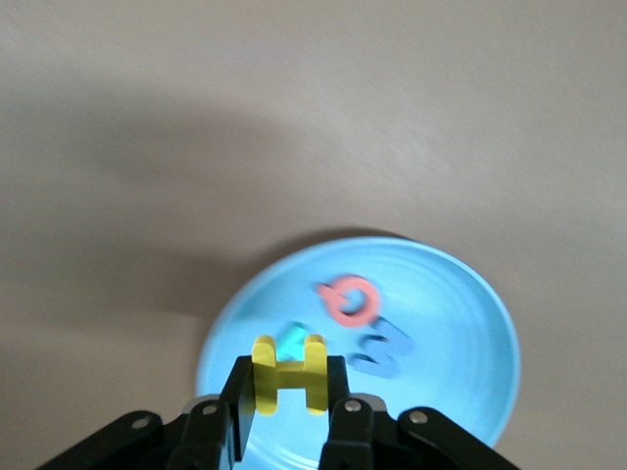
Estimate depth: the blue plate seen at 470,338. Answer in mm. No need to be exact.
246
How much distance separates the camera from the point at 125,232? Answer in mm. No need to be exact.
217
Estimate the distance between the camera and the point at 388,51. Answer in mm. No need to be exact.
208
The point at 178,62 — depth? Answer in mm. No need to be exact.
199
